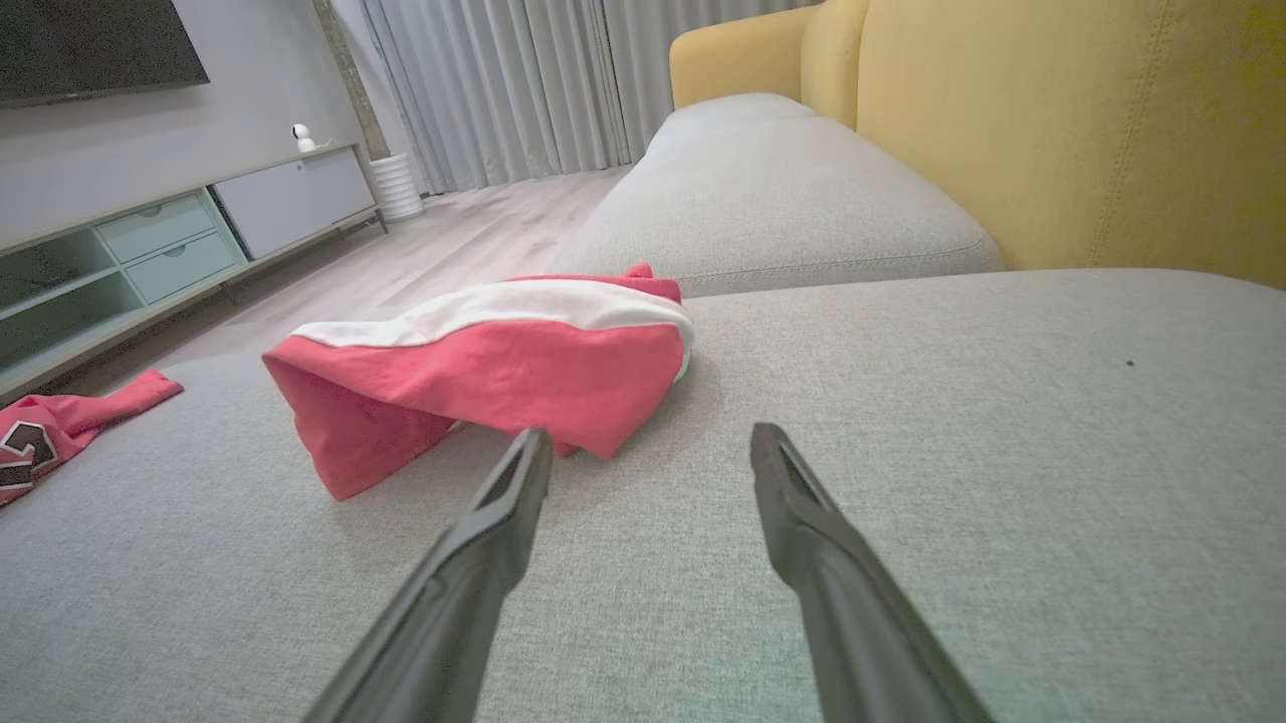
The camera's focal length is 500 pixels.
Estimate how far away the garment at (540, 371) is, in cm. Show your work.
Actual size ≈ 18.2 cm
Endpoints: (294, 409), (689, 348)
Apparent size = √((689 − 294)² + (409 − 348)²) = 400 px
Distance from the camera = focal length × actual size / apparent size = 500 × 18.2 / 400 = 22.8 cm
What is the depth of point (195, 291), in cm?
178.7
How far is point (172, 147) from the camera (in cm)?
202.3
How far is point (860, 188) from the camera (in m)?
0.643
